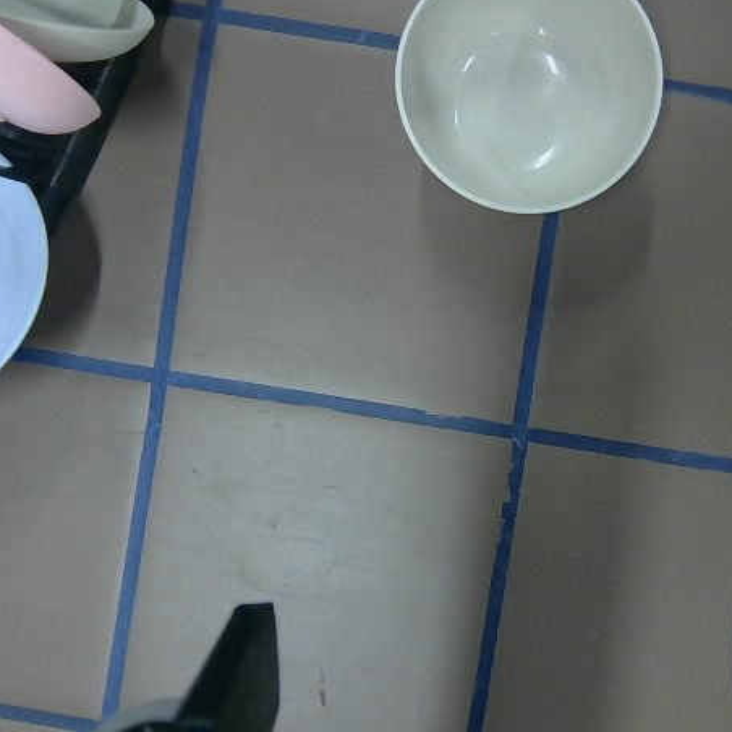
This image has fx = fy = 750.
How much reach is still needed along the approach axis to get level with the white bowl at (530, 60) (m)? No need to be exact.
About 0.35 metres.
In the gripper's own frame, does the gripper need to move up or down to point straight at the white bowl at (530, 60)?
Up.
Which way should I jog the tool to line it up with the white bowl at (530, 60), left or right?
Right.
